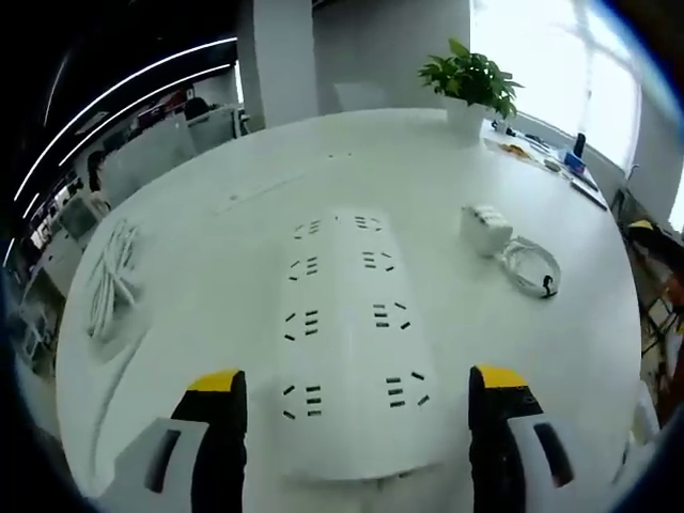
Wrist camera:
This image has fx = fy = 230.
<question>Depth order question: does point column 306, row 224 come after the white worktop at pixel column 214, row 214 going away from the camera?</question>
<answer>Nope</answer>
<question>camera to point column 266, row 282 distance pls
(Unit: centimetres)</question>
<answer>19 centimetres.</answer>
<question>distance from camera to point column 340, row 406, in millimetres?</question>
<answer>Its depth is about 91 millimetres.</answer>
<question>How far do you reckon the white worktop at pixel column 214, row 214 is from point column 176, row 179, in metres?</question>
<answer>Around 0.38 metres.</answer>
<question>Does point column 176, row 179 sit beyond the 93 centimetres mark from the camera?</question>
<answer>Nope</answer>
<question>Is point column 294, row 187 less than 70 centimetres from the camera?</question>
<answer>Yep</answer>
